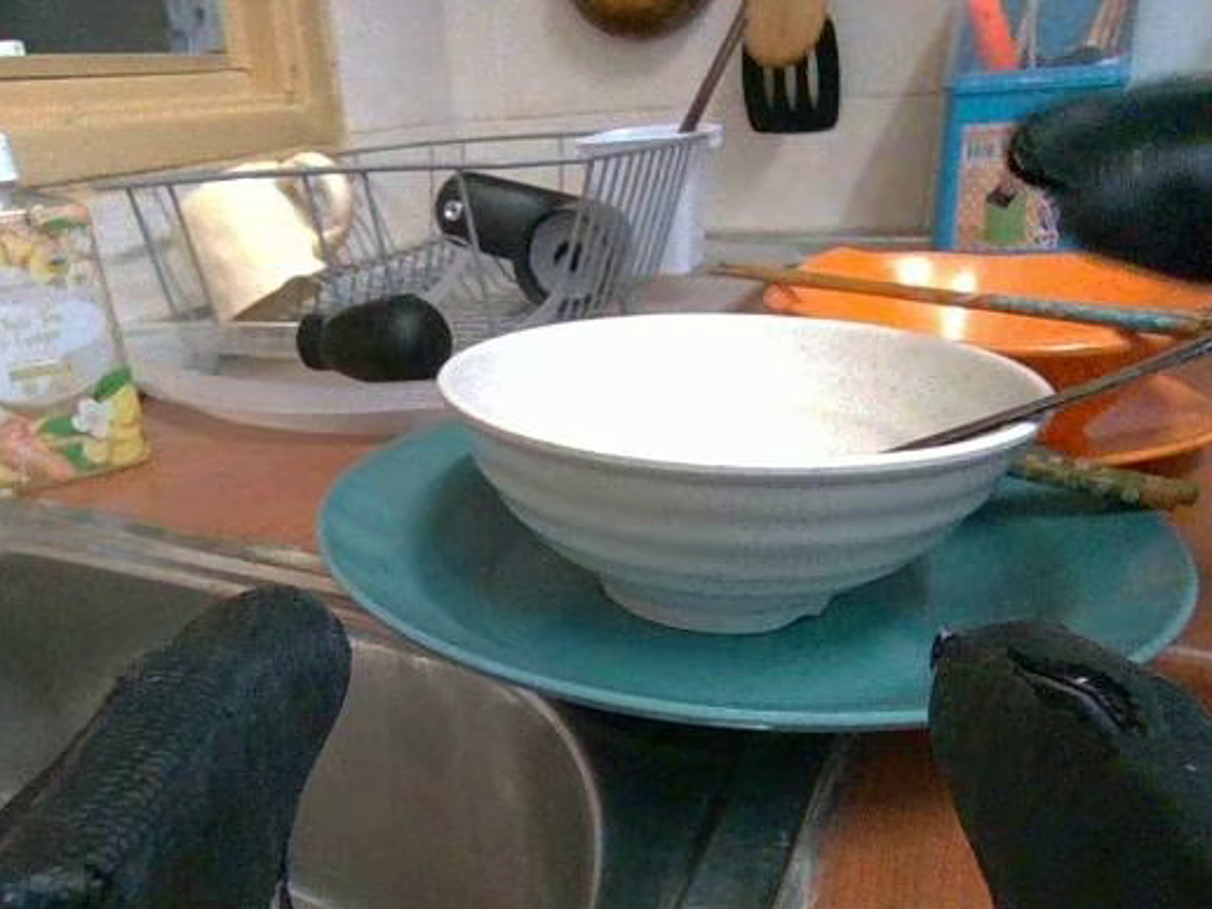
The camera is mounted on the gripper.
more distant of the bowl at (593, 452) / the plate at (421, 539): The plate.
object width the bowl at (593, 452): 11.7 cm.
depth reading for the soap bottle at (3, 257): 38.6 cm.
